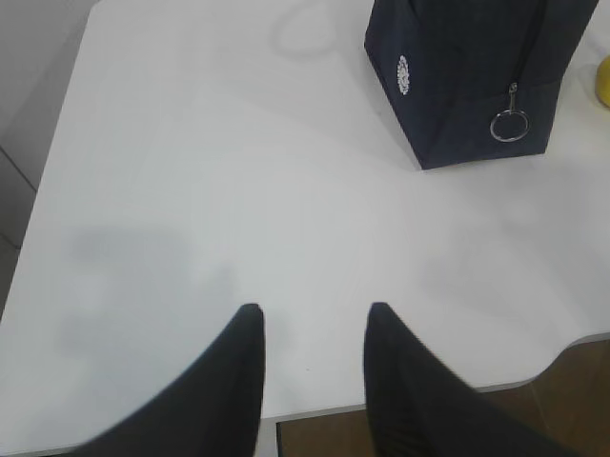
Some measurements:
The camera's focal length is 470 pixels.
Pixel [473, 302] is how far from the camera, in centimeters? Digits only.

35.8

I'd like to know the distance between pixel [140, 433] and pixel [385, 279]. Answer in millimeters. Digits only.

319

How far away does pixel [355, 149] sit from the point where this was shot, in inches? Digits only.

17.9

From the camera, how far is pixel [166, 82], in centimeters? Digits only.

52.4

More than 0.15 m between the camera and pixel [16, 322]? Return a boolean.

True

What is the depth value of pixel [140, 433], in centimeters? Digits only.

6.6

